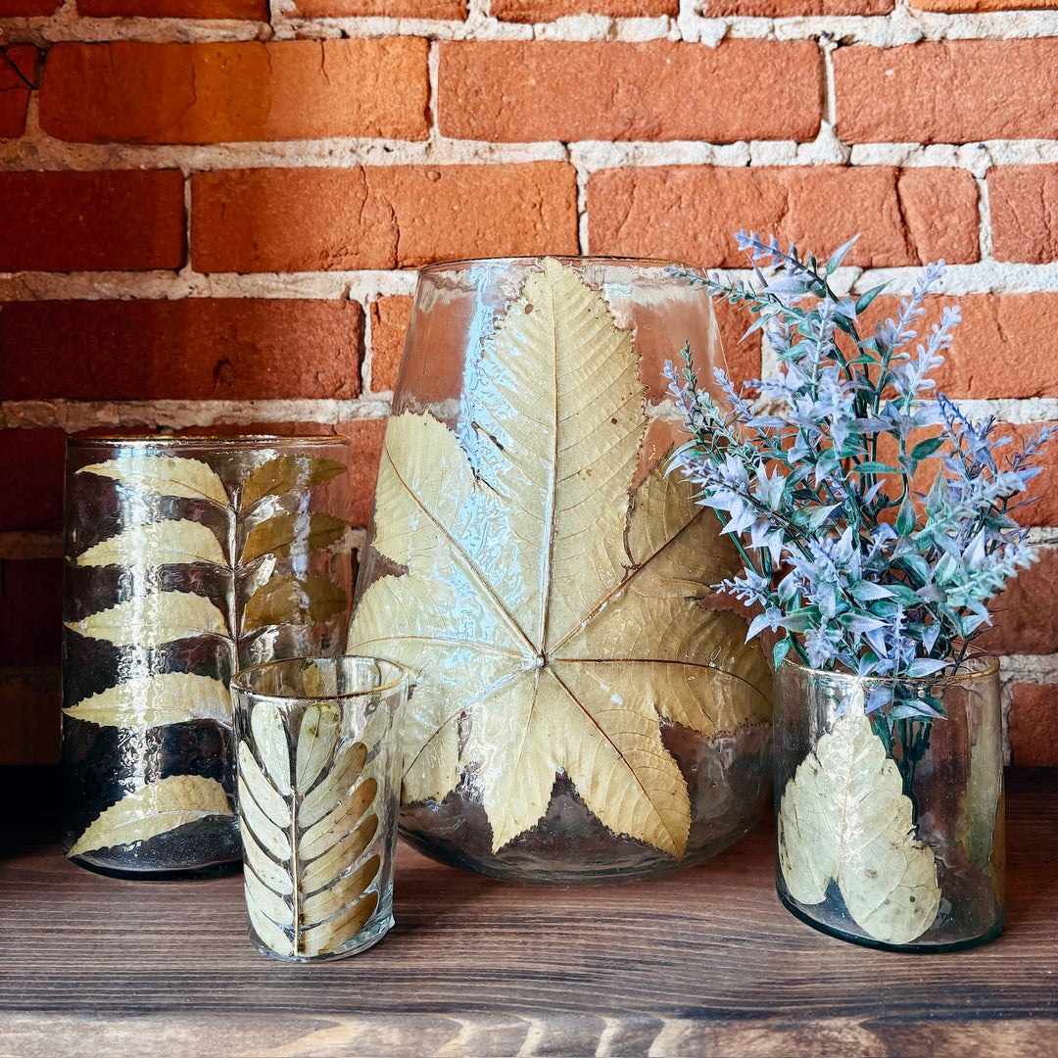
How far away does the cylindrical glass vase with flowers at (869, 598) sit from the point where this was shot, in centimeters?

55.1 cm

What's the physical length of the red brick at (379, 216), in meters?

0.202 m

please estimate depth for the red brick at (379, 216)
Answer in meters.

0.762 m

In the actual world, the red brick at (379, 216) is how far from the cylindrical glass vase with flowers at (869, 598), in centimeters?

35.2 cm

